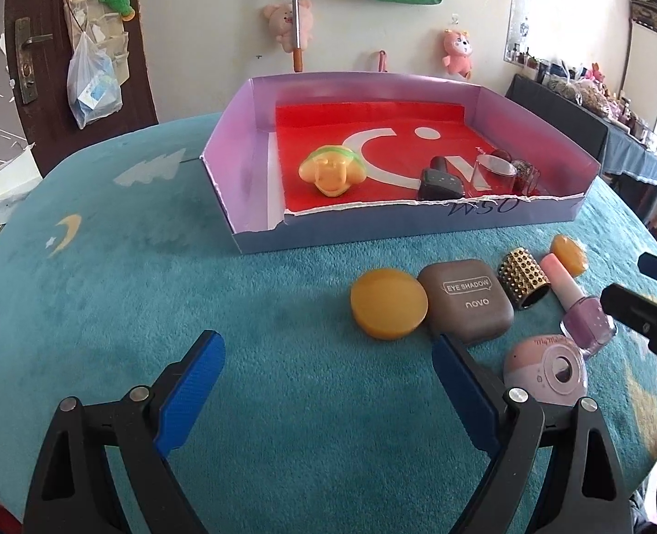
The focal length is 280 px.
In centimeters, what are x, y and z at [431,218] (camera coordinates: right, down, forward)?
(6.1, -2.9, 16.1)

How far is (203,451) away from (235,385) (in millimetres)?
36

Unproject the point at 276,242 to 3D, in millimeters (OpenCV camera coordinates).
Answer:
(-30, -14, 161)

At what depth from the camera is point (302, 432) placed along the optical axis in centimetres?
10.5

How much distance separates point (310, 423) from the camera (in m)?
0.107

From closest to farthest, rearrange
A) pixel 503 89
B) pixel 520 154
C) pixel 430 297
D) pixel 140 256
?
pixel 430 297 → pixel 140 256 → pixel 520 154 → pixel 503 89

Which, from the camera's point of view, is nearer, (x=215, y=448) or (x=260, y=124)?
(x=215, y=448)

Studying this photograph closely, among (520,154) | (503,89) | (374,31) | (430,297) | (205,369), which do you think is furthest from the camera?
(503,89)

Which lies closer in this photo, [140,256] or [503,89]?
[140,256]

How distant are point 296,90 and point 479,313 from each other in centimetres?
29.4

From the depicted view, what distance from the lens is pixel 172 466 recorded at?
87mm

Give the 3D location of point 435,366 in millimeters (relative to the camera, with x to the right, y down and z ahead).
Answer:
(43, 41, 105)

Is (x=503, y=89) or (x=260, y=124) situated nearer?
(x=260, y=124)

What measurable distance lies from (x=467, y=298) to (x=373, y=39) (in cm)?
127.1

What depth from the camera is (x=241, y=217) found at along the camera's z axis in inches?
6.98

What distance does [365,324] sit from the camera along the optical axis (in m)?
0.123

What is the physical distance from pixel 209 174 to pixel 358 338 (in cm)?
10.9

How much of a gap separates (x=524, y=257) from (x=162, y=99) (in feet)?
4.753

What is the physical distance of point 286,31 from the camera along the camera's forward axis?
797 mm

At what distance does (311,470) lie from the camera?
0.093 m

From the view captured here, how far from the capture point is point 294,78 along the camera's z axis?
0.268 m

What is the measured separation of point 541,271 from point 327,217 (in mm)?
127

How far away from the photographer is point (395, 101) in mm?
302
